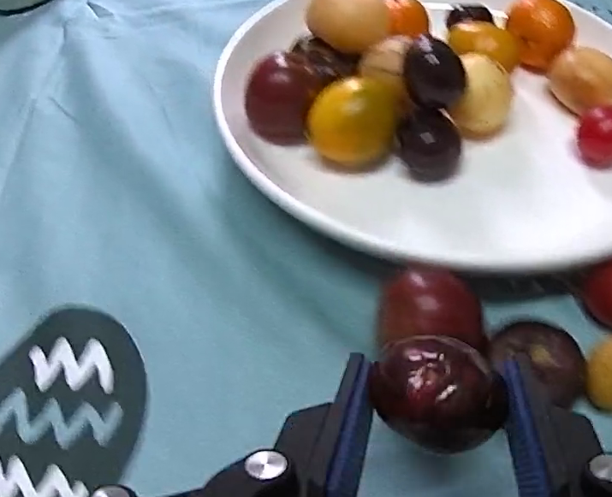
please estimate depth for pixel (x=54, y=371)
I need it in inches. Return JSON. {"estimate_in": 7.8}
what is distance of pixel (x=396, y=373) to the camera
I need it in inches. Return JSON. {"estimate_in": 4.2}
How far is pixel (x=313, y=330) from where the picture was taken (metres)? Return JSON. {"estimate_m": 0.202}
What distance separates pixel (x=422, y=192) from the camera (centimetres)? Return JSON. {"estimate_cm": 23.7}
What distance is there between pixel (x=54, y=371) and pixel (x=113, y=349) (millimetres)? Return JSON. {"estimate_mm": 29}
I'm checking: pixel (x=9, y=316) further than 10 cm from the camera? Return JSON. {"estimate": true}
